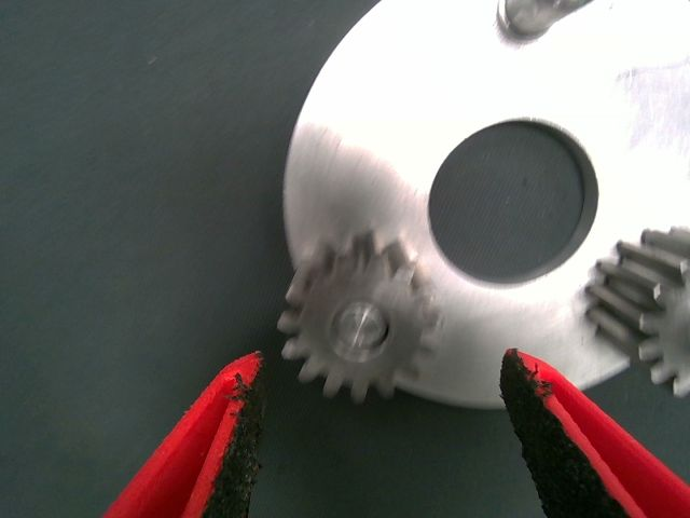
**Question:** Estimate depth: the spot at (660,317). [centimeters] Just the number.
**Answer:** 9.9

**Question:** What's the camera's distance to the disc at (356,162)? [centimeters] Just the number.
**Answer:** 11.4

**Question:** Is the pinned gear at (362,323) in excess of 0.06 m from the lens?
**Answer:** Yes.

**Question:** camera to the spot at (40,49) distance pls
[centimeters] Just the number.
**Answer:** 11.1

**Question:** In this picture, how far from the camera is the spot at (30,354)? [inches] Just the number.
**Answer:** 5.5

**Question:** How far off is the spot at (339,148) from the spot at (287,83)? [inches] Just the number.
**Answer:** 0.9

